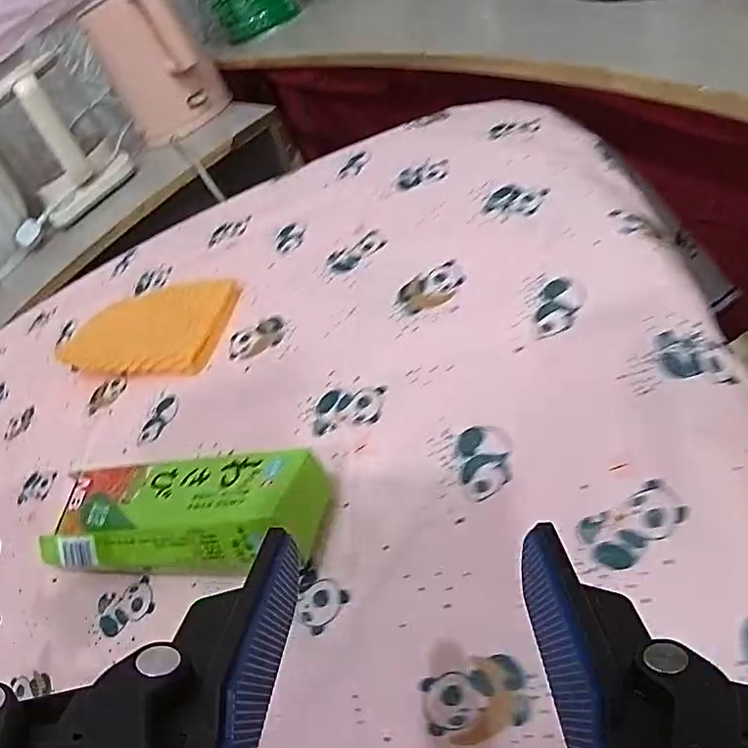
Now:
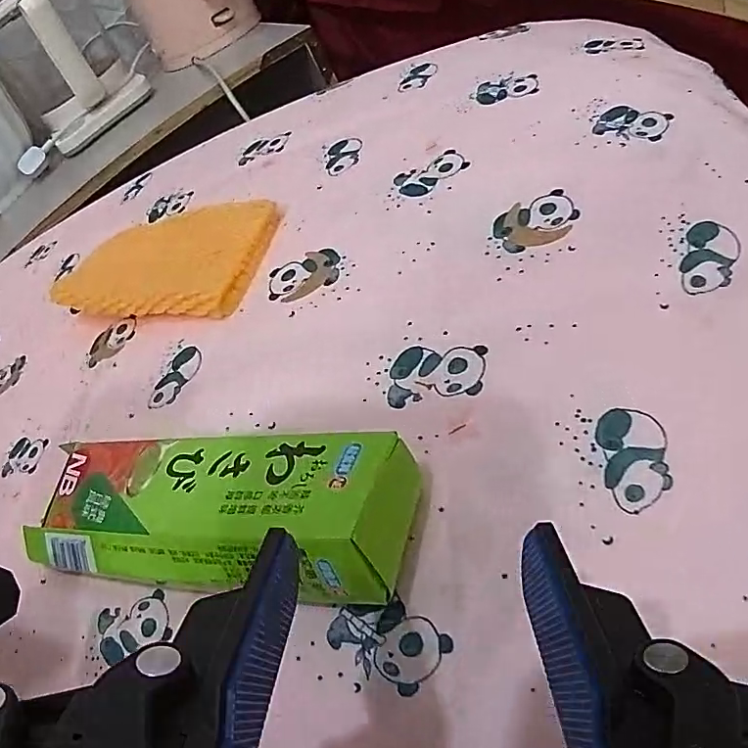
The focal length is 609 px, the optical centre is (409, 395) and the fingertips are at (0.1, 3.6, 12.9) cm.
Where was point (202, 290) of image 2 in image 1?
[178, 352]
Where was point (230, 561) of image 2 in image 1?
[195, 542]
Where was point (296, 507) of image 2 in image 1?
[238, 501]
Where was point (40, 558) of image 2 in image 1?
[53, 560]
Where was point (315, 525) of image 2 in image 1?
[248, 510]
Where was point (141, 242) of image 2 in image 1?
[129, 312]
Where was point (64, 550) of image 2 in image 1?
[72, 550]
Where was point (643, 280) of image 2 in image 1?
[505, 329]
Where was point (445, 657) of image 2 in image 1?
[344, 606]
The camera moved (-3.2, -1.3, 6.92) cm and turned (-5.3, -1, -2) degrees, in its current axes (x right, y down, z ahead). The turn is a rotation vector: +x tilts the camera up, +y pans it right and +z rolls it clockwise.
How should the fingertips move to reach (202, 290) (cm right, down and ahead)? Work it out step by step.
Same point in image 1: (178, 352)
Lens distortion: too large to triangulate
Estimated depth: about 26.8 cm
Right of the camera: about -9.6 cm
Down from the camera: about -4.9 cm
From the fingertips = (right, down, depth) - fingertips = (-9.6, -4.9, 26.8) - (0.1, 3.6, 12.9) = (-9.7, -8.5, 13.9) cm
Would closing now pinch that exact spot? no
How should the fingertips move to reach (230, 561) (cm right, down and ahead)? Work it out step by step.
Same point in image 1: (195, 542)
Lens distortion: large, but it has little effect on this depth
Corrected for the turn = (195, 542) rotated by (5.3, 1, 2) degrees = (207, 476)
Parallax in y = 476 - 561 = -85 px
Pixels from centre = 476 - 395 = 81 px
Depth = (focal length * move down - pixels from centre * move ahead) / parallax = (609 * (-1.3) - 81 * 6.92) / (-85) = (-791.7 - 560.52) / (-85) = -1352.22 / (-85) = 15.9 cm
Right of the camera: about -5.0 cm
Down from the camera: about 4.6 cm
From the fingertips = (right, down, depth) - fingertips = (-5.0, 4.6, 15.9) - (0.1, 3.6, 12.9) = (-5.1, 1.0, 3.0) cm
Would closing now pinch that exact spot? no
